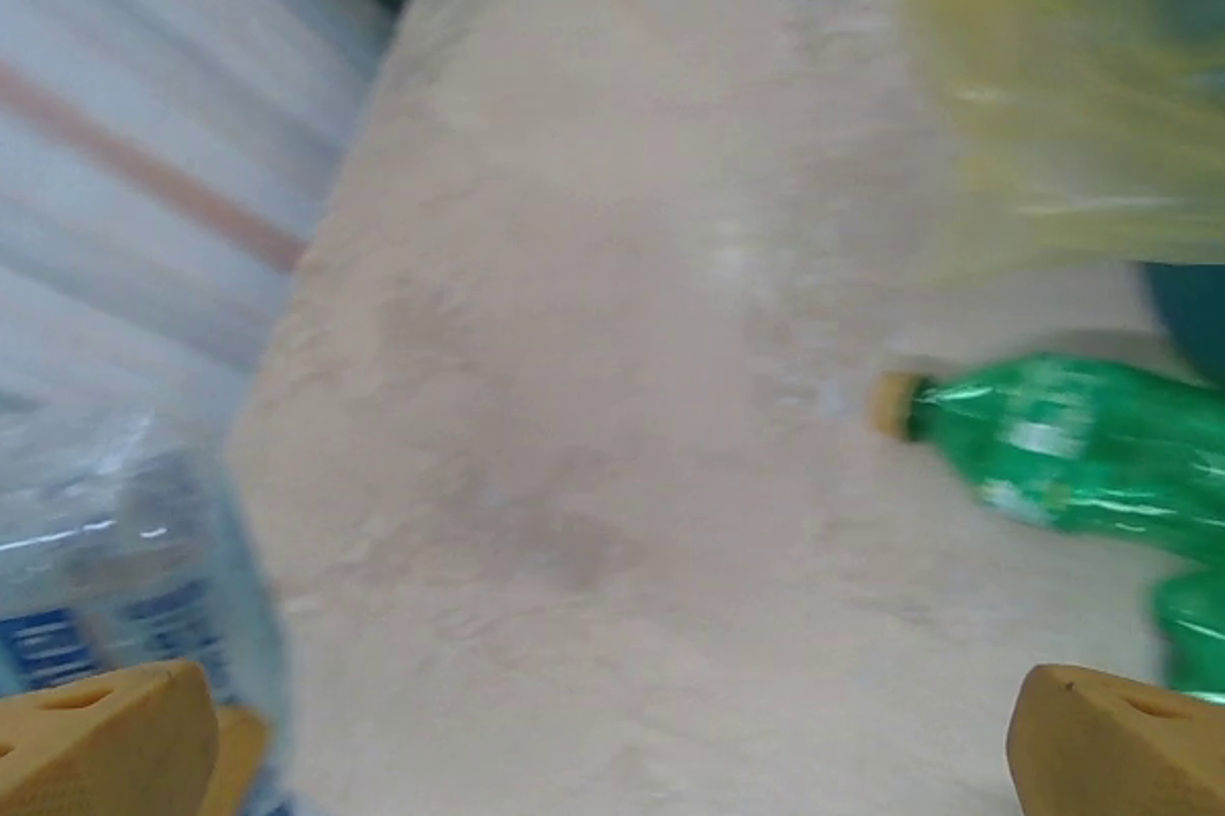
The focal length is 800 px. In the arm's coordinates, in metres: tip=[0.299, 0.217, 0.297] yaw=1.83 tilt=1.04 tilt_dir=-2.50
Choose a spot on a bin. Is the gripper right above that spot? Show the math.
Bin: pixel (1089, 92)
Spot straight below the gripper: (1006, 774)
Error right in the image: about 0.071 m
Error up in the image: about 0.109 m
Image right, in the arm's axes = (cos(yaw), sin(yaw)) = (cos(1.83), sin(1.83)) = (-0.256, 0.967)
Image up, in the arm's axes = (-sin(yaw), cos(yaw)) = (-0.967, -0.256)
Move = error right * image right + error up * image up = 0.071 * (-0.256, 0.967) + 0.109 * (-0.967, -0.256) = (-0.124, 0.041) m
New position = tip + move = (0.299, 0.217) + (-0.124, 0.041) = (0.175, 0.258) m
Length of the move = sqrt((-0.124)^2 + 0.041^2) = 0.131 m
Lined up (within 0.02 m)? 0.131 >= 0.02, so no
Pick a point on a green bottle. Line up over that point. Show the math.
Green bottle: pixel (1099, 448)
Spot straight below the gripper: (1006, 774)
Error right in the image: about 0.059 m
Error up in the image: about 0.107 m
Image right, in the arm's axes = (cos(yaw), sin(yaw)) = (cos(1.83), sin(1.83)) = (-0.256, 0.967)
Image up, in the arm's axes = (-sin(yaw), cos(yaw)) = (-0.967, -0.256)
Move = error right * image right + error up * image up = 0.059 * (-0.256, 0.967) + 0.107 * (-0.967, -0.256) = (-0.119, 0.030) m
New position = tip + move = (0.299, 0.217) + (-0.119, 0.030) = (0.180, 0.247) m
Length of the move = sqrt((-0.119)^2 + 0.030^2) = 0.123 m
Already lined up (within 0.02 m)? 0.123 >= 0.02, so no
